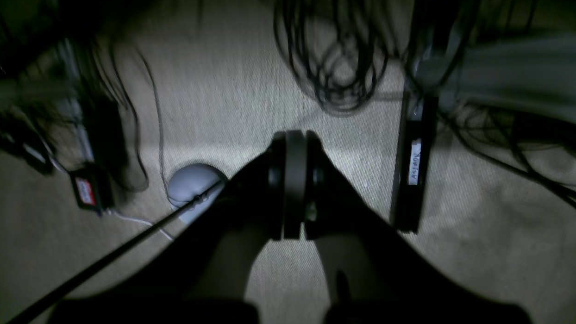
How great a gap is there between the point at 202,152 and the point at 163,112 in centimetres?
9.3

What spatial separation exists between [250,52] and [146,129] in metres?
0.244

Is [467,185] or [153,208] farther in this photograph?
[153,208]

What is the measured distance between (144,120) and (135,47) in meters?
0.120

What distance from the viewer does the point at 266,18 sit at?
352mm

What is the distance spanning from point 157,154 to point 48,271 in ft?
1.749

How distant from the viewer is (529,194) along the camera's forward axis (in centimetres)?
36.3

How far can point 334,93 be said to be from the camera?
1.222 ft

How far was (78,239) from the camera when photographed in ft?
1.952

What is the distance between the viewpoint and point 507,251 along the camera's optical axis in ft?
1.321

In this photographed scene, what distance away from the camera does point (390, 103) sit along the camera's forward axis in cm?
36.1

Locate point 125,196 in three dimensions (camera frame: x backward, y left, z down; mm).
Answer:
(-545, 345, 73)

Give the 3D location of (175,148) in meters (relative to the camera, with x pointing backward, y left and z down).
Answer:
(-0.467, 0.205, -0.024)

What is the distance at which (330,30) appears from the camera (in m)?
0.344

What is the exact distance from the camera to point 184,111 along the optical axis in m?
0.434

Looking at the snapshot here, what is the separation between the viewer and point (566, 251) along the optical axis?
1.247 ft

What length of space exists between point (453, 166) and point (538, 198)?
13.7cm

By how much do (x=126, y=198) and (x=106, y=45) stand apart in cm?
30.3

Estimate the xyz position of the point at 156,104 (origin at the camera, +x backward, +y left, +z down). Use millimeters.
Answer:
(-440, 226, -98)

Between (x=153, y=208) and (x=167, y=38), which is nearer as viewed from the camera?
(x=167, y=38)
